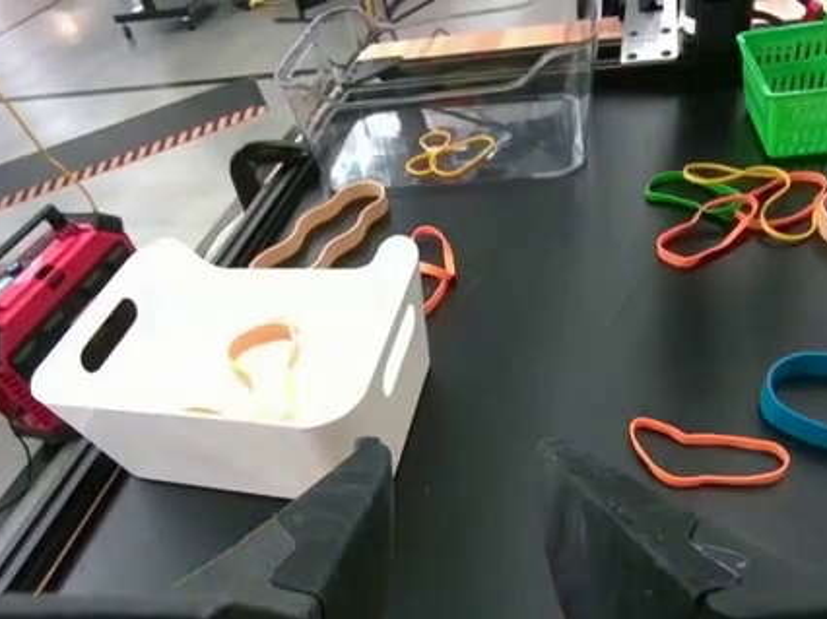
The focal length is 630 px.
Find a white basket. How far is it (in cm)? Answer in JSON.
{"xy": [251, 453], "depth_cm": 31.0}
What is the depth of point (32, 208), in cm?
268.3
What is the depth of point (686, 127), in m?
0.519
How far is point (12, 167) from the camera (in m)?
3.034
